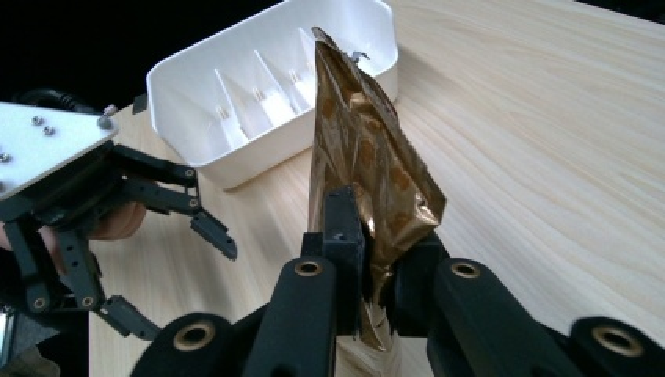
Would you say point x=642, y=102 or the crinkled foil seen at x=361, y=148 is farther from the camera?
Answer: point x=642, y=102
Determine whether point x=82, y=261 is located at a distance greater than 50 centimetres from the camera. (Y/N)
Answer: N
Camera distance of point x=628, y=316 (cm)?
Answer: 19.8 centimetres
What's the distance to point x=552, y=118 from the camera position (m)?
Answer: 0.297 metres
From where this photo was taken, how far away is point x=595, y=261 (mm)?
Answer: 220 millimetres
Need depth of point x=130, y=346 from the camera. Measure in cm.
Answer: 27.3 centimetres
